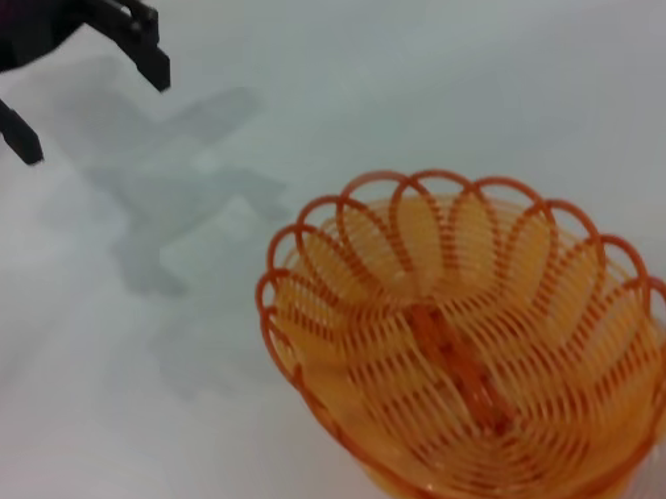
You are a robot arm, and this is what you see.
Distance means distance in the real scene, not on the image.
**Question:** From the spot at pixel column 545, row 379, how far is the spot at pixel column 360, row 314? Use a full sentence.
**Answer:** The spot at pixel column 545, row 379 and the spot at pixel column 360, row 314 are 8.6cm apart.

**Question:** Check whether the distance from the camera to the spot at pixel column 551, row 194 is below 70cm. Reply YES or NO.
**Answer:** YES

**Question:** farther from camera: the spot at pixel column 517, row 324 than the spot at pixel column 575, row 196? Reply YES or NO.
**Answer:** NO

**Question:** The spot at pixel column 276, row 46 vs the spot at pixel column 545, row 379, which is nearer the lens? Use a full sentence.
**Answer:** Out of the spot at pixel column 276, row 46 and the spot at pixel column 545, row 379, closest to the camera is the spot at pixel column 545, row 379.

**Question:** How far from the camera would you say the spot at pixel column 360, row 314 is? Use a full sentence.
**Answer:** Looking through the camera, the spot at pixel column 360, row 314 is about 35.9cm away.

